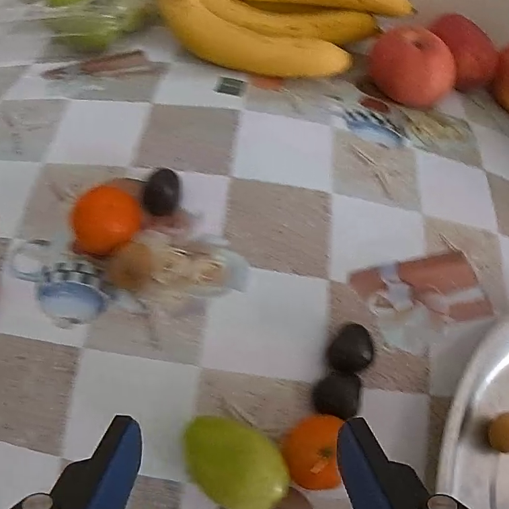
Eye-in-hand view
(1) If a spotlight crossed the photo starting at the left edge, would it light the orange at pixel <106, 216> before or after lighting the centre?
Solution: Before
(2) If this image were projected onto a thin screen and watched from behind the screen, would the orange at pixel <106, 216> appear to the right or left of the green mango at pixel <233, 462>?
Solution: Right
